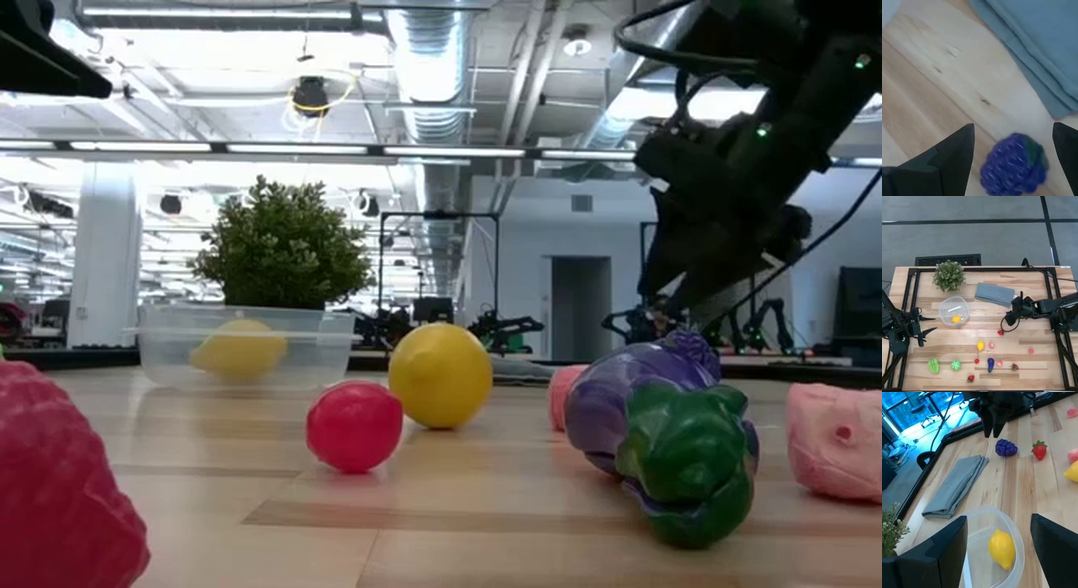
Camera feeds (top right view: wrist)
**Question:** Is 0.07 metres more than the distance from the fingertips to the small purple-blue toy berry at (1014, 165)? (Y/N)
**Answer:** Y

